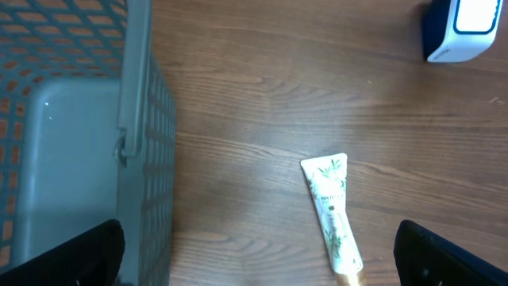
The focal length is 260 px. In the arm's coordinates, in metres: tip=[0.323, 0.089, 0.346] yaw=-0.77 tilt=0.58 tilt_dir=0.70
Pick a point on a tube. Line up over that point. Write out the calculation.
Tube: at (325, 169)
Going straight down, the gripper lands at: (240, 187)
Gap right in the picture ≈ 0.143 m
Gap up in the picture ≈ 0.031 m
Picture right, in the arm's axes = (cos(yaw), sin(yaw)) = (cos(-0.77), sin(-0.77)) = (0.718, -0.696)
Picture up, in the arm's axes = (-sin(yaw), cos(yaw)) = (0.696, 0.718)
Move = gap right × picture right + gap up × picture up = 0.143 × (0.718, -0.696) + 0.031 × (0.696, 0.718) = (0.124, -0.077) m
New position = tip + move = (0.323, 0.089) + (0.124, -0.077) = (0.447, 0.012) m
Distance to move = √(0.124² + (-0.077)²) = 0.146 m
Already lined up (within 0.02 m)? 0.146 ≥ 0.02, so no
